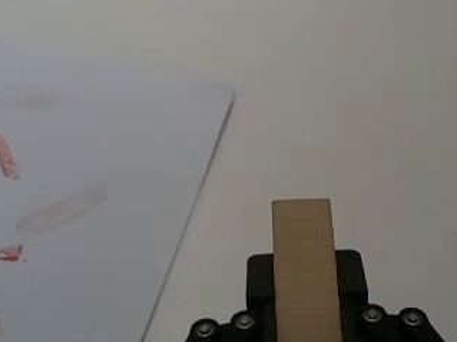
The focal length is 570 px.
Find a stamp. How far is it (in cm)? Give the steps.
Position in the image: (304, 282)
Edges: (273, 288), (336, 284)
Apparent size = sqrt((336 - 273)**2 + (288 - 284)**2) = 63 px
True size ~ 1.8 cm
Depth = focal length * true size / apparent size = 570 * 1.8 / 63 = 16.3 cm
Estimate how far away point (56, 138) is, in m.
0.28
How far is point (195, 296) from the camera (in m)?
0.24
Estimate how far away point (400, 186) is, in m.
0.27
